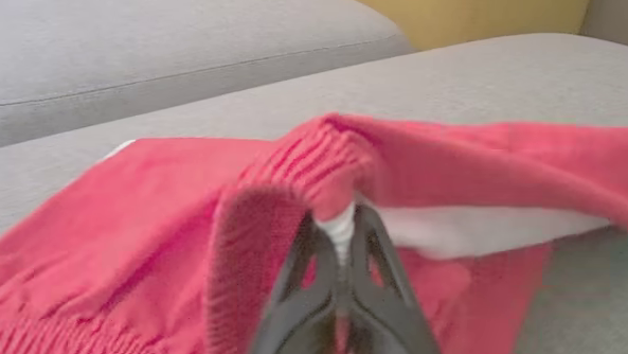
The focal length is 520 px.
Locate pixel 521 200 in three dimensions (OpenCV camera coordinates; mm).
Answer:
(74, 8, 180)

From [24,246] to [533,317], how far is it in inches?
7.65

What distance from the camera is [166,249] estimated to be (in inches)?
7.41

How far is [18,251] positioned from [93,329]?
2.22 inches

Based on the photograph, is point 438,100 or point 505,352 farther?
point 438,100

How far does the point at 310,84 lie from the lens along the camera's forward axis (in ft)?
1.338

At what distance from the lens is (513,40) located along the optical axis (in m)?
0.545

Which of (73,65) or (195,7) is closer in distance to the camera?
(73,65)

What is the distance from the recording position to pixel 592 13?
835mm

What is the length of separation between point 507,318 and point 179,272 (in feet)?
0.398

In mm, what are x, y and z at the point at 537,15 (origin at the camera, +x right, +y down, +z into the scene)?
(333, -241, 752)

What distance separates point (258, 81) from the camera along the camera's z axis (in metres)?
0.577

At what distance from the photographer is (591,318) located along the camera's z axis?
197mm

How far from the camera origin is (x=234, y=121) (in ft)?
1.121

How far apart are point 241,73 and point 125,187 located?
354 mm

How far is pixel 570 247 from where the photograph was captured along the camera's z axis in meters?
0.231
